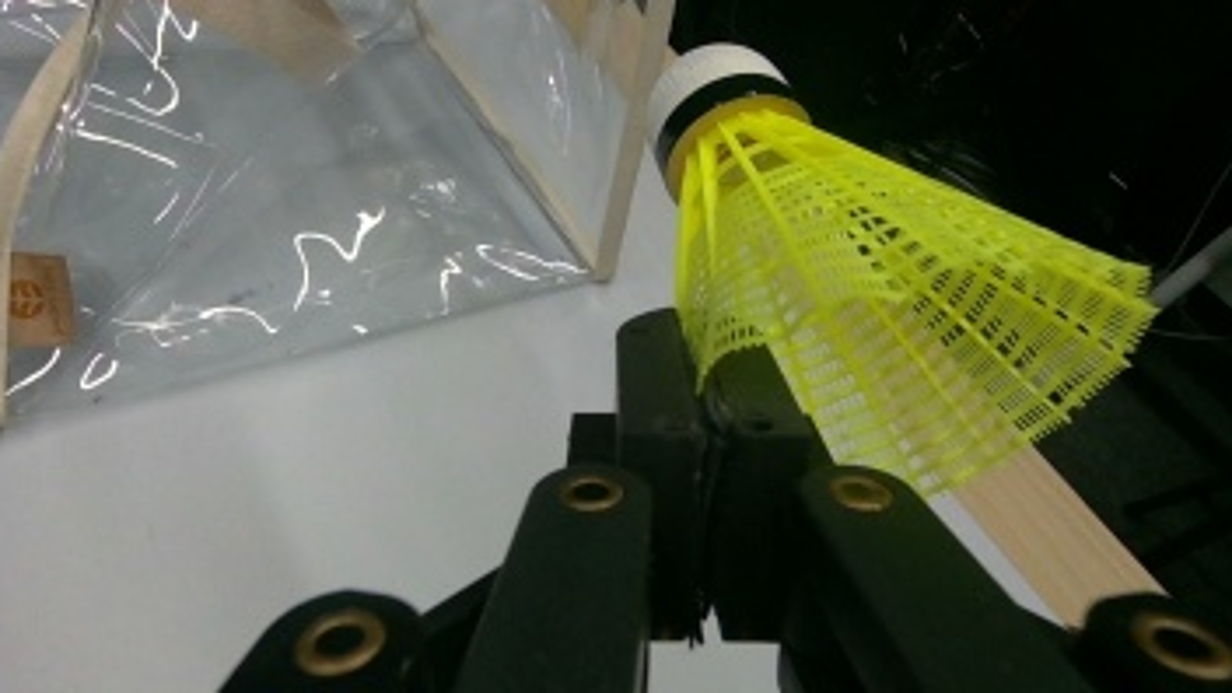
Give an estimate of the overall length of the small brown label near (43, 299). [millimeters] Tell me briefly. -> Tip to tip, the small brown label near (43, 299) measures about 30 mm.
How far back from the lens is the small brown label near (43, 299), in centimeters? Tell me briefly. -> The small brown label near (43, 299) is at a depth of 25.4 cm.
